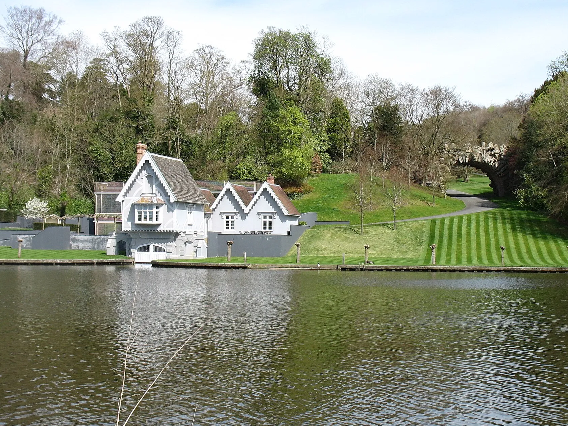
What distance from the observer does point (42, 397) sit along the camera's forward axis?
12.5 meters

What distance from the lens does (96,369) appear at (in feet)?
48.3

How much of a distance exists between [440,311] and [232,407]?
46.4 feet

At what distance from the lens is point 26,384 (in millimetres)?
13395

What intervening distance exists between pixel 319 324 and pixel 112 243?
128ft

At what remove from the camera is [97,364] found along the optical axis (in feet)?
49.8

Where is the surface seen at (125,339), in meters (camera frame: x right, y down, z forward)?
(-4.98, 3.97, 18.42)

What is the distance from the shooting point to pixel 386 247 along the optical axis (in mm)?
53819

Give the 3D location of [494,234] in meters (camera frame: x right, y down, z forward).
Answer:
(20.33, 2.12, 55.30)

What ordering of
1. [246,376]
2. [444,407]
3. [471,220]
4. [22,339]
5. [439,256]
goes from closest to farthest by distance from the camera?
[444,407], [246,376], [22,339], [439,256], [471,220]

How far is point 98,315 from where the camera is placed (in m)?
22.4

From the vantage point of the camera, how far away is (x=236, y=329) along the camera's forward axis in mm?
19905

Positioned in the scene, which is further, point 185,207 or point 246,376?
point 185,207

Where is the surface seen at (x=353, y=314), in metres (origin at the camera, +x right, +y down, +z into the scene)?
(2.78, 4.03, 23.02)

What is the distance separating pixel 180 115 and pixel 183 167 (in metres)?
22.9

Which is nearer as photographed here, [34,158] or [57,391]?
[57,391]

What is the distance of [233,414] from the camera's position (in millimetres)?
11538

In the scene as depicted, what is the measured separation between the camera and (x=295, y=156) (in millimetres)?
71988

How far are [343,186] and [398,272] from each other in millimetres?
34007

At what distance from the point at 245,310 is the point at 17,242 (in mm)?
40093

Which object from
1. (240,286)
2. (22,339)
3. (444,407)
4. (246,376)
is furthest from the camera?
(240,286)

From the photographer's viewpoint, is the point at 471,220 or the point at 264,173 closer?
the point at 471,220

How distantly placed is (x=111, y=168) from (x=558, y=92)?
5087 centimetres
